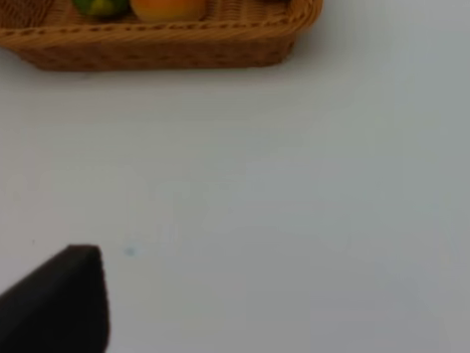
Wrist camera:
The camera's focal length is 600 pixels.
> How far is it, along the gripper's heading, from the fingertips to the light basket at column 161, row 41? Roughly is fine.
38 centimetres forward.
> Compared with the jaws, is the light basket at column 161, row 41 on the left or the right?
Left, judging by the image.
